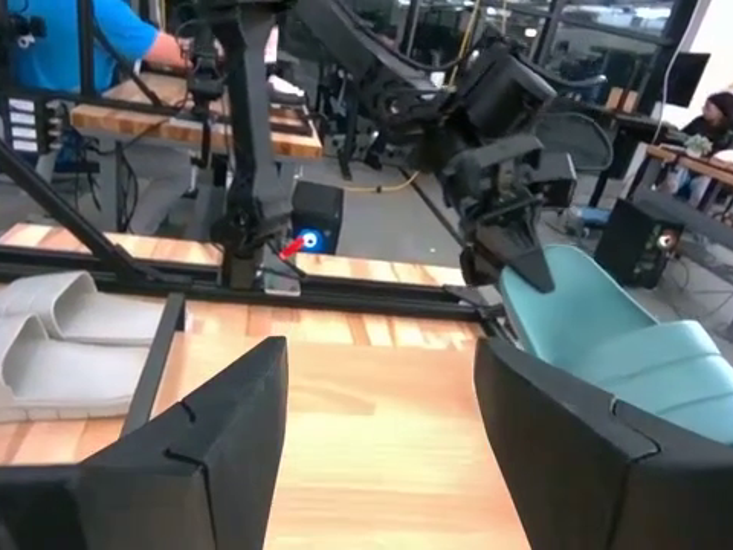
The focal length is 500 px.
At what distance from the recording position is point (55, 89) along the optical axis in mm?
1510

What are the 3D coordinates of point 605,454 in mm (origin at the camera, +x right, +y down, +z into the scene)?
(31, 24, 67)

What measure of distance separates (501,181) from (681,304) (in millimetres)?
3334

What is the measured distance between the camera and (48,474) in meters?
0.035

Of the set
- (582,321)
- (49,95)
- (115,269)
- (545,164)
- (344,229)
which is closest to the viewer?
(582,321)

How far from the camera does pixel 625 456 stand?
63mm

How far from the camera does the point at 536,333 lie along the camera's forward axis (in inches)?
15.54

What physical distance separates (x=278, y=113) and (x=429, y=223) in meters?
2.063

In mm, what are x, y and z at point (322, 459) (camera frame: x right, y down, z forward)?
(-25, 106, 286)

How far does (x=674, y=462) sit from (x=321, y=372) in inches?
12.06

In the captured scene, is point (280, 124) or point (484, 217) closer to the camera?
point (484, 217)

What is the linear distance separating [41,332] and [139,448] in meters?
0.530

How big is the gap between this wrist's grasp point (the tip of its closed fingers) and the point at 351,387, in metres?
0.245

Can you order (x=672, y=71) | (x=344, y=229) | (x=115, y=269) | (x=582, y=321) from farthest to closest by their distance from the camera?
(x=672, y=71) > (x=344, y=229) > (x=115, y=269) > (x=582, y=321)

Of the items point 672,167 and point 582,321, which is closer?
point 582,321

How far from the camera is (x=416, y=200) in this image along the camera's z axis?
4138mm

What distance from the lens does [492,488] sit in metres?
0.292

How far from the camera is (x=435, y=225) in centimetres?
369.6

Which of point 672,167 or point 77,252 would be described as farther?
point 672,167

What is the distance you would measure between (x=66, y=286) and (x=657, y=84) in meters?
4.393

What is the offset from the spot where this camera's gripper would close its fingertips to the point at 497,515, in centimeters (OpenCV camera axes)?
(6.5, 11.5, 16.6)

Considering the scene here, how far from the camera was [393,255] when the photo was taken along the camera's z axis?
306.6cm

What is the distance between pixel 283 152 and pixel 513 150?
4.113 feet

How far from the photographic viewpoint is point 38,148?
5.082 ft

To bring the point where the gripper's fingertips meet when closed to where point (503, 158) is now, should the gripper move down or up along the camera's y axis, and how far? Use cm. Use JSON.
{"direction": "up", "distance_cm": 11.4}

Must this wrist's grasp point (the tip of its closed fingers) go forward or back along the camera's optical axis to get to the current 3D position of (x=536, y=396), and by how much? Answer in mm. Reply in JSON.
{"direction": "back", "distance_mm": 26}

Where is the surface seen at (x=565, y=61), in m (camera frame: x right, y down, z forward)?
(1.844, -1.976, 4.641)
